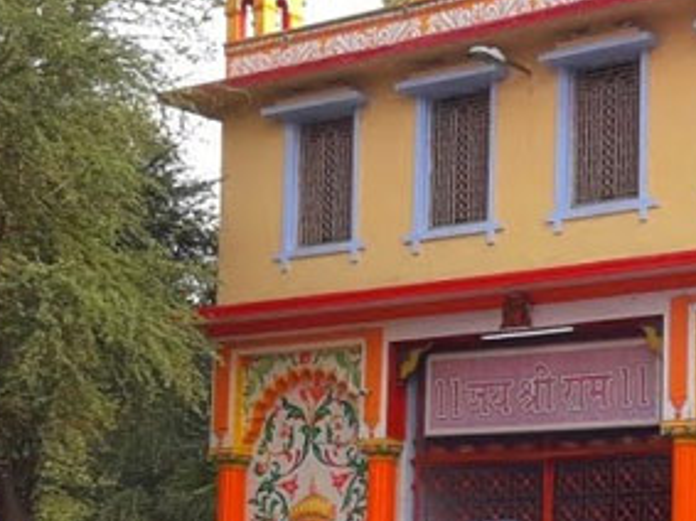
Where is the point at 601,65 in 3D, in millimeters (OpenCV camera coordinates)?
(2422, -1870, 21920)

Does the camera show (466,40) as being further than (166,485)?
No

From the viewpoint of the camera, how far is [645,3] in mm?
21085

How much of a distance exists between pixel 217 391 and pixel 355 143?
311 centimetres

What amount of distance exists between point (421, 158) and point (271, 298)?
231cm

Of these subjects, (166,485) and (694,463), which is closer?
(694,463)

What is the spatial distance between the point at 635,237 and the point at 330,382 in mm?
4105

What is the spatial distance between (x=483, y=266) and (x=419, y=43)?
233 cm

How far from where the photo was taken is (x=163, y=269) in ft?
78.1

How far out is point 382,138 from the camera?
23.6 meters

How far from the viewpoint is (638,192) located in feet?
70.0

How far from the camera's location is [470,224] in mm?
22608

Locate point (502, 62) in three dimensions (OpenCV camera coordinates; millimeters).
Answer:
(1496, -1910, 22177)

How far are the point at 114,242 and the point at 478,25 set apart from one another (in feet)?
14.4

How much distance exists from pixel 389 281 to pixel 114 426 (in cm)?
334

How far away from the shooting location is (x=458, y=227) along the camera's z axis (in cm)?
2272

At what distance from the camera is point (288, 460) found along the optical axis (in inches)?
948

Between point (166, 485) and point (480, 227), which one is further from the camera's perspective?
point (166, 485)

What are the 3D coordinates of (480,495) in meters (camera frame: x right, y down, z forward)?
(1.31, 2.33, 22.68)

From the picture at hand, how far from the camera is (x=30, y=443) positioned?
958 inches

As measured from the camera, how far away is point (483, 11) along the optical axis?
22.4 metres
